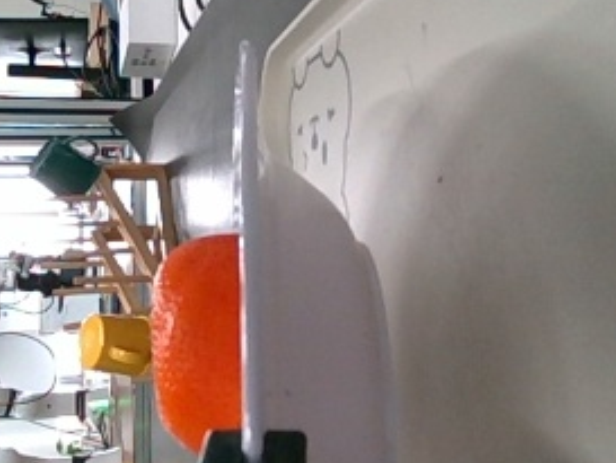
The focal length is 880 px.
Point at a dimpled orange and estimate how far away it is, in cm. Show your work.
Location: (195, 285)
Edge pixels: (196, 238), (196, 450)
Apparent size = 450 − 238 = 212 px
Real size ≈ 5.8 cm
Distance from the camera = focal length × real size ÷ apparent size = 880 × 5.8 ÷ 212 = 24.1 cm
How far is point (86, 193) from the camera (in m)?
1.141
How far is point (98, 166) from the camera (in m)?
1.156
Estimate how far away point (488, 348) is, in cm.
22.8
